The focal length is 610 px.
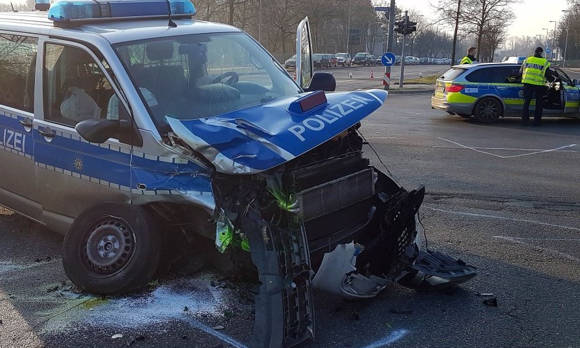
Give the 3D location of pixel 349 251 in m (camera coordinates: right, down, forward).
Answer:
(0.40, 0.52, 4.09)

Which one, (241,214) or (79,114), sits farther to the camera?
(79,114)

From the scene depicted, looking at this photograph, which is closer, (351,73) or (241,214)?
(241,214)

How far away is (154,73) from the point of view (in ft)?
15.4

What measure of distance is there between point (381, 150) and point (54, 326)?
26.4 ft

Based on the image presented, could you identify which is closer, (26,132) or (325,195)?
(325,195)

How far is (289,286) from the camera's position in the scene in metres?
3.71

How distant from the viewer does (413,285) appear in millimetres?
4520

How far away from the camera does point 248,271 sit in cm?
425

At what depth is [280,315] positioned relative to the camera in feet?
12.1

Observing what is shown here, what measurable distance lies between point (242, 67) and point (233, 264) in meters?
1.82

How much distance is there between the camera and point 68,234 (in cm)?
458

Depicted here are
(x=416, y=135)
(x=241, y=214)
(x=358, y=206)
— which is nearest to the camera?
(x=241, y=214)

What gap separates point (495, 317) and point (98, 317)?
106 inches

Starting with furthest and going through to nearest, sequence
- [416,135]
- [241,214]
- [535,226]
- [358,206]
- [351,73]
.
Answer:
1. [351,73]
2. [416,135]
3. [535,226]
4. [358,206]
5. [241,214]

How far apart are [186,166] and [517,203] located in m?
4.75

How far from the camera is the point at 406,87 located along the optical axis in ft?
97.2

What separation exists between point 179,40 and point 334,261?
7.53 feet

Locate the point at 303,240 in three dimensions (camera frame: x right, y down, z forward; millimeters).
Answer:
(87, 419, 3869)

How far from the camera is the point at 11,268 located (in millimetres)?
5071

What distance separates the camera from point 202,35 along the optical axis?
207 inches

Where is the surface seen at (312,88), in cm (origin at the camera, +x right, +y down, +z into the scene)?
(21, -80, 573)

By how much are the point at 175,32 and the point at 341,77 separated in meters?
38.1
